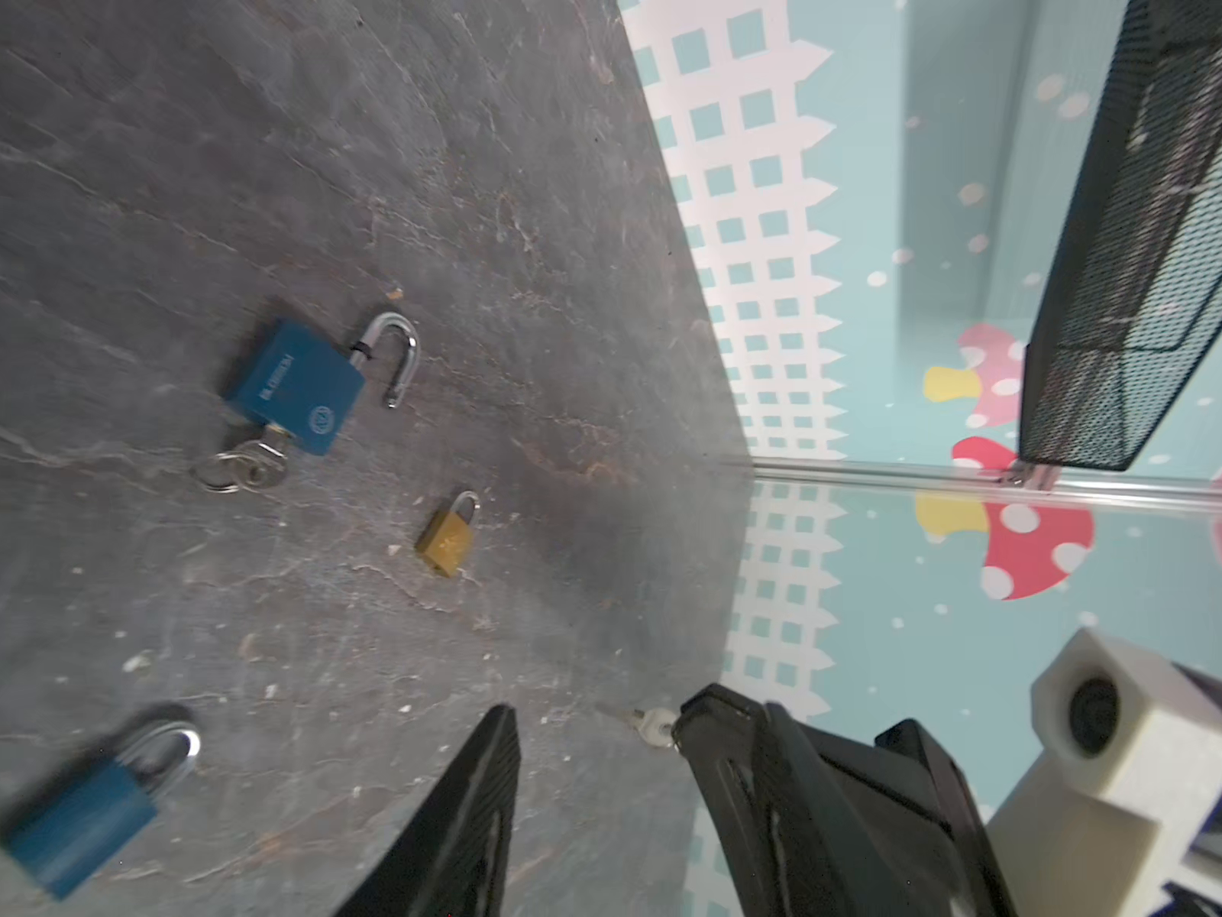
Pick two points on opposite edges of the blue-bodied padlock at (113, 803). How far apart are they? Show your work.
Actual span ≈ 2.3 cm
Opposite edges: (87, 773), (137, 832)
Span in the image = √((137 - 87)² + (832 - 773)²) = 77 px
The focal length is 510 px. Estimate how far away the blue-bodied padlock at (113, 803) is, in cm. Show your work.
Distance = focal length × actual span / span in the image = 510 × 2.3 / 77 = 15.2 cm
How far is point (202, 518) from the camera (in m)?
0.175
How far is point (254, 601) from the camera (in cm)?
19.1
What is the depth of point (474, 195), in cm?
28.2
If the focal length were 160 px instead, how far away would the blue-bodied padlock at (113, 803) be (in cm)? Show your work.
Distance = focal length × actual span / span in the image = 160 × 2.3 / 77 = 4.8 cm
